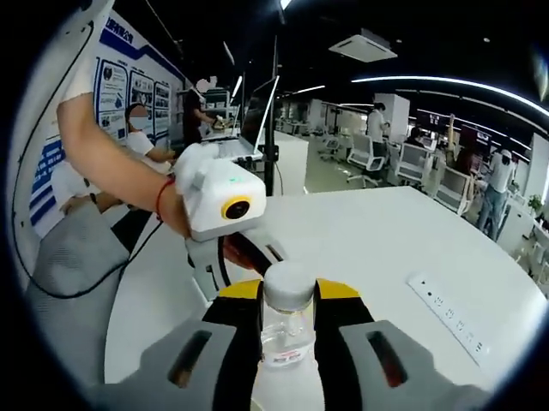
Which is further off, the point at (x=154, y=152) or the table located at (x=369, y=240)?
the point at (x=154, y=152)
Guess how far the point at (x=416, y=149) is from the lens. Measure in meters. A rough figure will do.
2.17 meters
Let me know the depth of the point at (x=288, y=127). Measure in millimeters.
5171 millimeters
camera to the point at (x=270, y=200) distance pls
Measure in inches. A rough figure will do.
23 inches
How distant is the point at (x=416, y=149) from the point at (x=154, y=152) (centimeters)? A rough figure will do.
326 centimeters
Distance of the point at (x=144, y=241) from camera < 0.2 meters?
no
